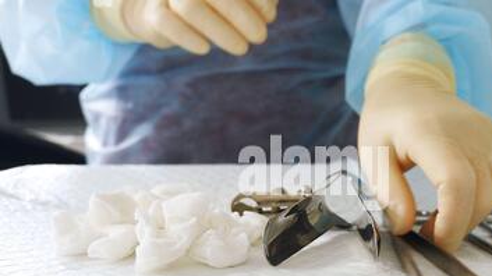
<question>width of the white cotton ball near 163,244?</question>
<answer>5.1 centimetres</answer>
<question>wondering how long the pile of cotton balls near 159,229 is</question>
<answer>15.7 centimetres</answer>
